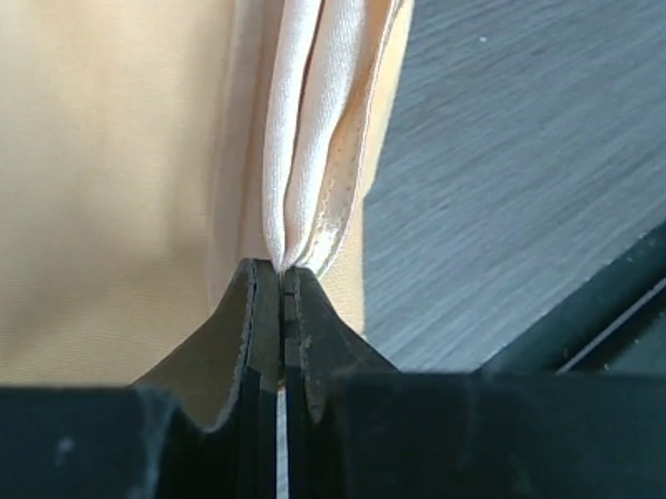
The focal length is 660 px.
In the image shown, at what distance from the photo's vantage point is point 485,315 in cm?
23.7

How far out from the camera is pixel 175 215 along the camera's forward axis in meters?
0.16

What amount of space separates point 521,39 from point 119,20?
0.14m

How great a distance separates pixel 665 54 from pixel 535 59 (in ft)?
0.27

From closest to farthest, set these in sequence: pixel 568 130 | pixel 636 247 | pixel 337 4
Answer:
pixel 337 4
pixel 568 130
pixel 636 247

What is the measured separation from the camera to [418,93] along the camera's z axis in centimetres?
20.3

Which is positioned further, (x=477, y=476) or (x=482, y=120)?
(x=482, y=120)

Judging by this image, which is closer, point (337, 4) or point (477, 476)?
point (477, 476)

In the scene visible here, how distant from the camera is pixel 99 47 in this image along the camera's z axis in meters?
0.15

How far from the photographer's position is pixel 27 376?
0.15 metres

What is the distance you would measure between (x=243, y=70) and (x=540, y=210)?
0.13m

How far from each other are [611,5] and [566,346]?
14.2 centimetres

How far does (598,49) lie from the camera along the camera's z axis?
9.89 inches

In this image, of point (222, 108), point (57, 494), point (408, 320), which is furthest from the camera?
point (408, 320)

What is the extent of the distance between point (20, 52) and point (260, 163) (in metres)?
0.06

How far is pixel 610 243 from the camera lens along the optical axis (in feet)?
0.90

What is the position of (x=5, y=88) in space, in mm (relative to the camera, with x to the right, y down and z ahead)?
(-70, -34, 134)

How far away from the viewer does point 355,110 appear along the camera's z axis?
0.499ft

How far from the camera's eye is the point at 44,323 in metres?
0.15

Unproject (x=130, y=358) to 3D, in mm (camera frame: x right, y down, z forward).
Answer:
(-52, 28, 165)

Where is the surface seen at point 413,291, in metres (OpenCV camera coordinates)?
(0.026, 0.013, 0.215)

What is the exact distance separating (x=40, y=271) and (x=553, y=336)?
215mm

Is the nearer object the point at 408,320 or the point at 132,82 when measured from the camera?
the point at 132,82
